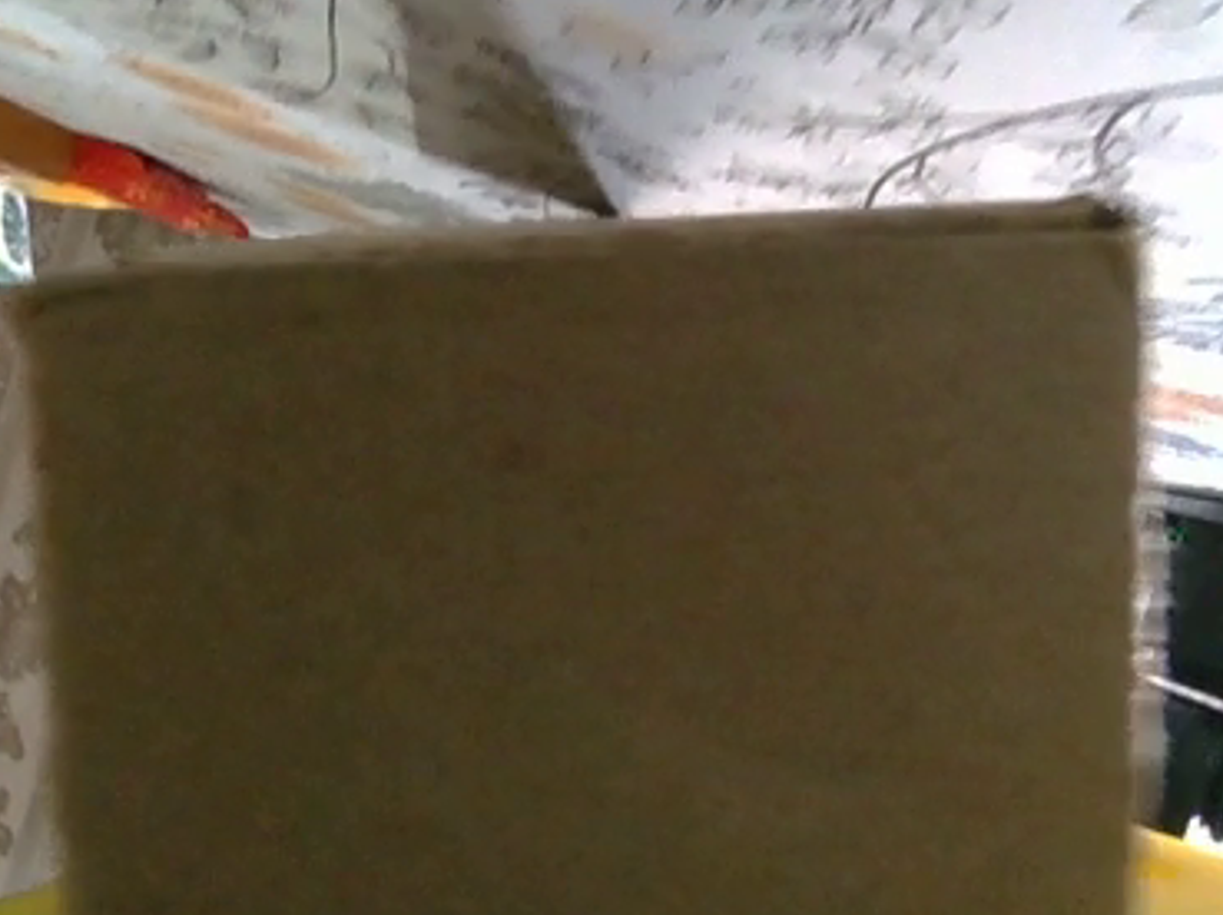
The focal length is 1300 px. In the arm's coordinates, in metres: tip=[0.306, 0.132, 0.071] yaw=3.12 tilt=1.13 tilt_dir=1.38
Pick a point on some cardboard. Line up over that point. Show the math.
Cardboard: pixel (591, 671)
Going straight down, the gripper lands at: (925, 32)
Error right in the picture ≈ -0.010 m
Error up in the picture ≈ 0.041 m, ignoring height (the point only appears below the landing spot because of the viewpoint)
Picture right, in the arm's axes = (cos(yaw), sin(yaw)) = (cos(3.12), sin(3.12)) = (-1.000, 0.022)
Picture up, in the arm's axes = (-sin(yaw), cos(yaw)) = (-0.022, -1.000)
Move = error right · picture right + error up · picture up = -0.010 · (-1.000, 0.022) + 0.041 · (-0.022, -1.000) = (0.009, -0.041) m
Goal = tip + move = (0.306, 0.132) + (0.009, -0.041) = (0.315, 0.091) m
Distance to move = √(0.009² + (-0.041)²) = 0.042 m
Lined up before moving (within 0.02 m)? 0.042 ≥ 0.02, so no
